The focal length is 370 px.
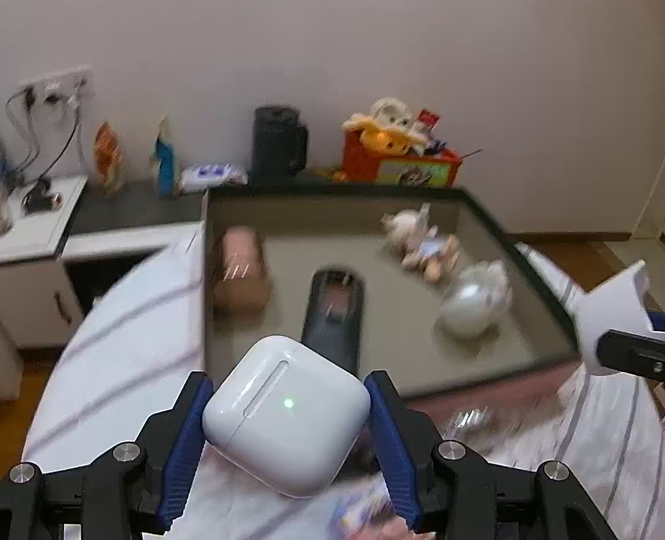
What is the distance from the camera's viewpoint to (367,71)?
1.050m

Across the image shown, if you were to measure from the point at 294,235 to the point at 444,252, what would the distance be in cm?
14.8

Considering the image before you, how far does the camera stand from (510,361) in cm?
28.6

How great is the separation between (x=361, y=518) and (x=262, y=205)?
0.279m

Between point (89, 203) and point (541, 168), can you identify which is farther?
point (541, 168)

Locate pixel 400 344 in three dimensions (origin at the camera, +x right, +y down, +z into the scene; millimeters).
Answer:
(55, 58, 285)

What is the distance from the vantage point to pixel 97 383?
0.688 feet

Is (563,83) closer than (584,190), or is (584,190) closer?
(563,83)

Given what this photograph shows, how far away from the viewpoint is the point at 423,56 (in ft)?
3.487

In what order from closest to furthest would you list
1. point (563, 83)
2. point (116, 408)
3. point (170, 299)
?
point (116, 408) < point (170, 299) < point (563, 83)

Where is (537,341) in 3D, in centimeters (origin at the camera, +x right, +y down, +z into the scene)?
(18.7, 6.1, 29.3)

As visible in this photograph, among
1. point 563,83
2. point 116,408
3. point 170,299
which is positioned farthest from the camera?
point 563,83

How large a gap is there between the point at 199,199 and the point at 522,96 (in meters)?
1.308

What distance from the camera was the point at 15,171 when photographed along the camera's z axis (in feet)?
2.671

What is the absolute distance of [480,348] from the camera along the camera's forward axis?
29.3cm

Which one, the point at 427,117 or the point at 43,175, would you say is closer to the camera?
the point at 43,175

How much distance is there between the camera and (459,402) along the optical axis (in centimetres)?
20.6

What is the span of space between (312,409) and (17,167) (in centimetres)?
126.4

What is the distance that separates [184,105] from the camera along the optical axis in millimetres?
942

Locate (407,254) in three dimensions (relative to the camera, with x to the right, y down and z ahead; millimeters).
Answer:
(75, -16, 362)

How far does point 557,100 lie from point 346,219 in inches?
61.26

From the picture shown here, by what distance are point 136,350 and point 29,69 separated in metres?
1.048

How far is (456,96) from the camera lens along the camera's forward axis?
1196 mm
